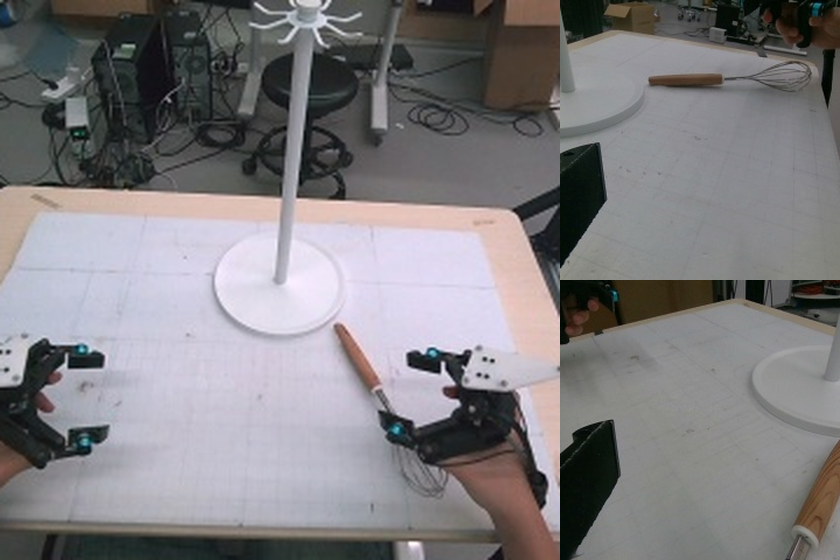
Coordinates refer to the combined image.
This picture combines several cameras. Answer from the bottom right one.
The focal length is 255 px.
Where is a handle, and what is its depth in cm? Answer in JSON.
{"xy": [823, 495], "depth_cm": 18.6}
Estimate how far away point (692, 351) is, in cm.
45.8
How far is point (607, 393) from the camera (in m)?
0.368
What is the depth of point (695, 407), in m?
0.320
